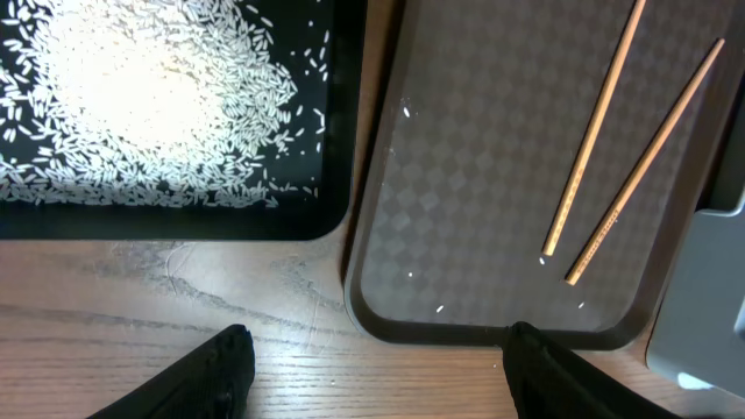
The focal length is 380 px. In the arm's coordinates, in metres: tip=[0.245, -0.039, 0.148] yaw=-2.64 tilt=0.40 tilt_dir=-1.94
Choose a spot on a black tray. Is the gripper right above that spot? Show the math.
Black tray: at (304, 219)
Where the gripper would land: (304, 228)
Offset right in the image ≈ 0.003 m
Offset up in the image ≈ 0.001 m
Image right, in the arm's axes = (cos(yaw), sin(yaw)) = (cos(-2.64), sin(-2.64)) = (-0.877, -0.481)
Image up, in the arm's axes = (-sin(yaw), cos(yaw)) = (0.481, -0.877)
Move = offset right * image right + offset up * image up = 0.003 * (-0.877, -0.481) + 0.001 * (0.481, -0.877) = (-0.002, -0.002) m
Target = tip + move = (0.245, -0.039) + (-0.002, -0.002) = (0.243, -0.041) m
Distance to move = sqrt((-0.002)^2 + (-0.002)^2) = 0.003 m
Lined up (within 0.02 m)? 0.003 < 0.02, so yes
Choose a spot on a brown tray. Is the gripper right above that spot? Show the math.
Brown tray: at (503, 62)
Where the gripper would land: (304, 228)
Offset right in the image ≈ 0.140 m
Offset up in the image ≈ 0.101 m
Image right, in the arm's axes = (cos(yaw), sin(yaw)) = (cos(-2.64), sin(-2.64)) = (-0.877, -0.481)
Image up, in the arm's axes = (-sin(yaw), cos(yaw)) = (0.481, -0.877)
Move = offset right * image right + offset up * image up = 0.140 * (-0.877, -0.481) + 0.101 * (0.481, -0.877) = (-0.074, -0.156) m
Target = tip + move = (0.245, -0.039) + (-0.074, -0.156) = (0.171, -0.195) m
Distance to move = sqrt((-0.074)^2 + (-0.156)^2) = 0.173 m
Lined up (within 0.02 m)? 0.173 >= 0.02, so no
